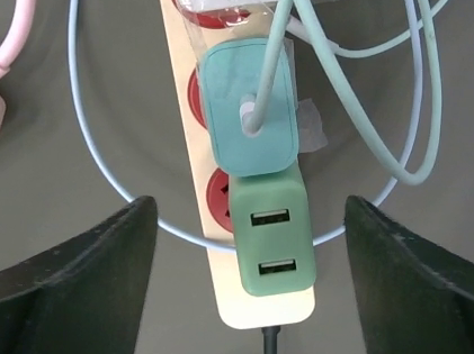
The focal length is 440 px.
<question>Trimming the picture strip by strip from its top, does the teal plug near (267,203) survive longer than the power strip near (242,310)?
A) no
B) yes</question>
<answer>A)</answer>
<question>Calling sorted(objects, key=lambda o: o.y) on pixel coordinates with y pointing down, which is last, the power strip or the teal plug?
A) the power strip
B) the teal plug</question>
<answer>A)</answer>
